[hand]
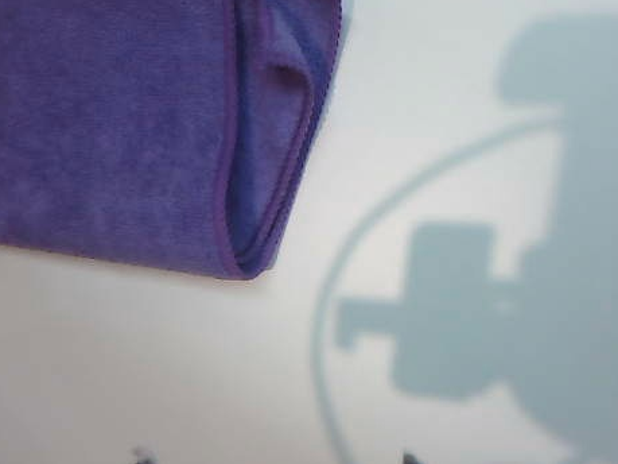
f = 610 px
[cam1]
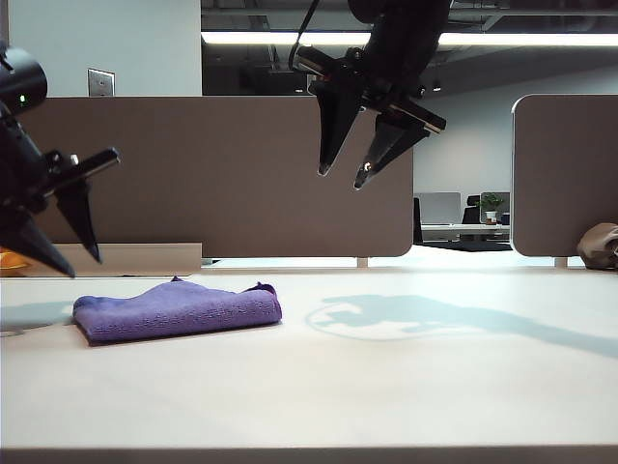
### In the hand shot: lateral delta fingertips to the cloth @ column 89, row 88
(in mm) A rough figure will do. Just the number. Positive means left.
98

